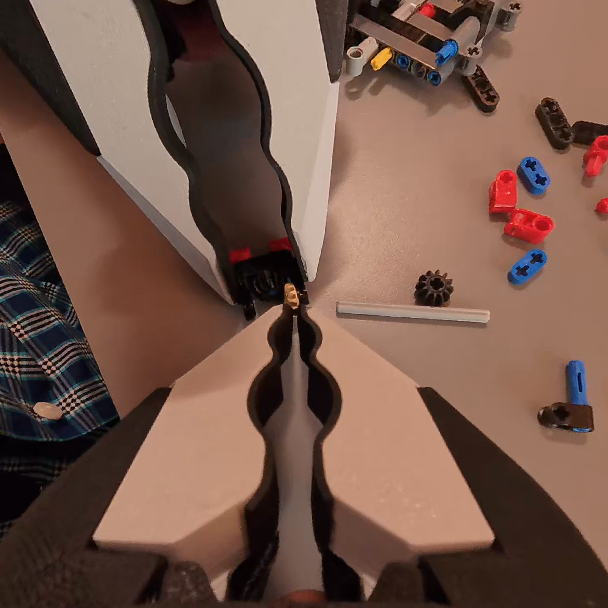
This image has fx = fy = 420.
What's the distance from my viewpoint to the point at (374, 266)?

169 mm

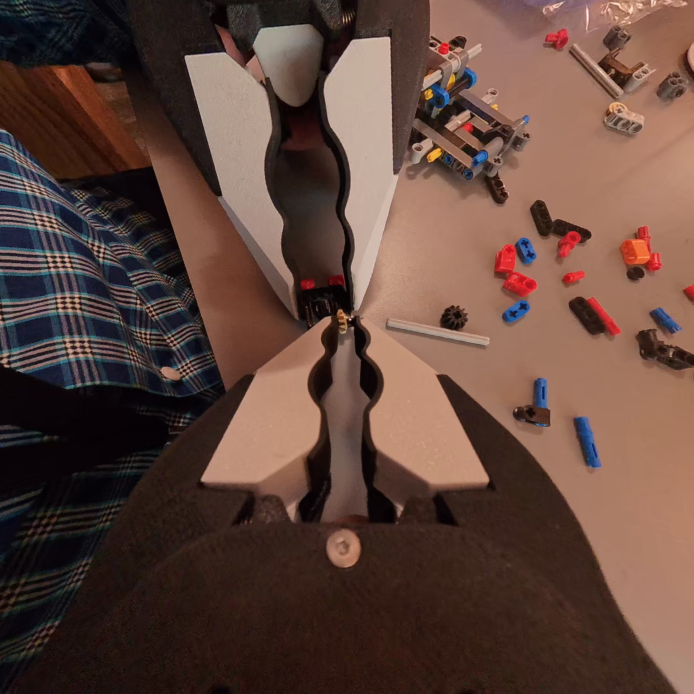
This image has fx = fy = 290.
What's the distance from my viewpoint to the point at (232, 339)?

156 mm

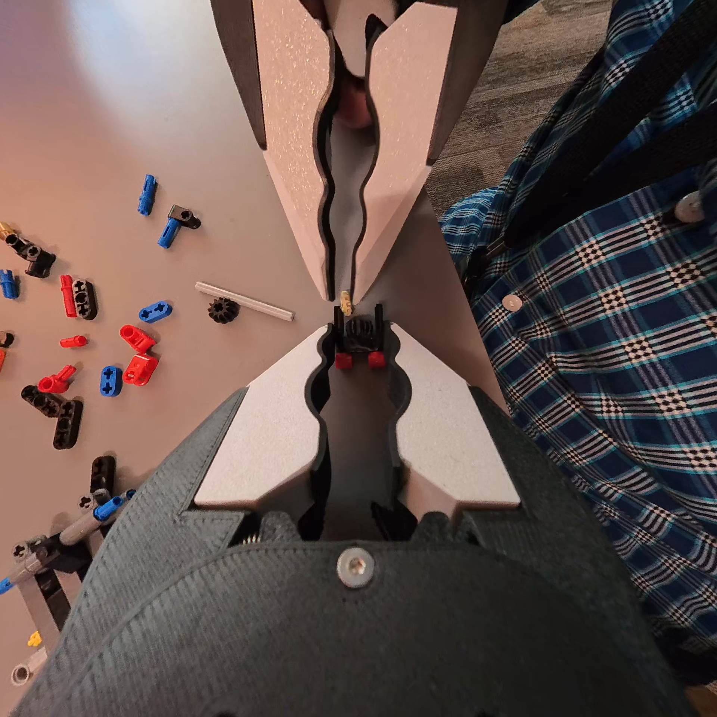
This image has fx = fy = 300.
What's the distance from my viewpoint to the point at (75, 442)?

148 mm

